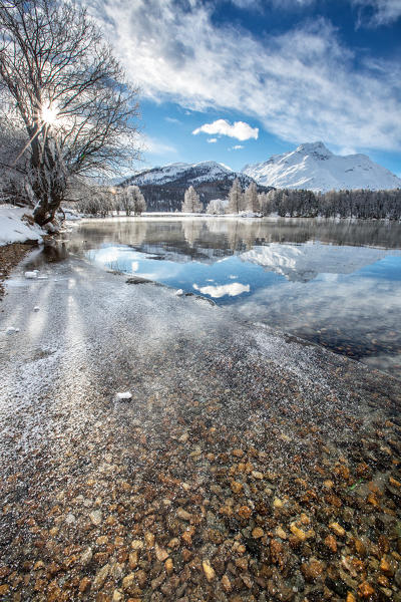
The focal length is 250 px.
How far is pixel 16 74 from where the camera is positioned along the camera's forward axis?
1401 centimetres

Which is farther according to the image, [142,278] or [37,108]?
[37,108]

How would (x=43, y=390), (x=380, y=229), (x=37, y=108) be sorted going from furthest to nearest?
(x=380, y=229) > (x=37, y=108) > (x=43, y=390)

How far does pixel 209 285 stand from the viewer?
35.8 ft

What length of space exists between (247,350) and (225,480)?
2.82 m

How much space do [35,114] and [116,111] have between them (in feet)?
15.2

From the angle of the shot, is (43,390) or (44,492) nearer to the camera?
(44,492)

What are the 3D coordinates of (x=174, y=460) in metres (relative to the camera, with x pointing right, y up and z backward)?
(-0.29, -1.80, -2.89)

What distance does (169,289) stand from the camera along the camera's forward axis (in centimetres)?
958

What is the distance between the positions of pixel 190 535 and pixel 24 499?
1604 mm

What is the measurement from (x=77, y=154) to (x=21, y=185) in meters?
7.31

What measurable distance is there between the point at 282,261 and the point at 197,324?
11.5 meters

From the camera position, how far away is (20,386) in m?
3.91

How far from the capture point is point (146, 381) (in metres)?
4.21

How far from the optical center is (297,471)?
9.23 ft

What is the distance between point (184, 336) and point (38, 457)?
342 cm

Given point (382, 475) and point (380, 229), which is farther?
point (380, 229)

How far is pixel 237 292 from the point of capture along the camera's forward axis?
10023mm

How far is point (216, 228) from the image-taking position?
43.5m

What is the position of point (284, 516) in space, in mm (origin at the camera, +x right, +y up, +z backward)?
(789, -2026, -2402)

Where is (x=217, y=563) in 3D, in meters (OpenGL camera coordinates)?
(0.13, -2.10, -2.05)

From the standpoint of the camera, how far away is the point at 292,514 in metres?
2.41

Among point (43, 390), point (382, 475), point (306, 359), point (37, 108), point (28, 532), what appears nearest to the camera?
point (28, 532)
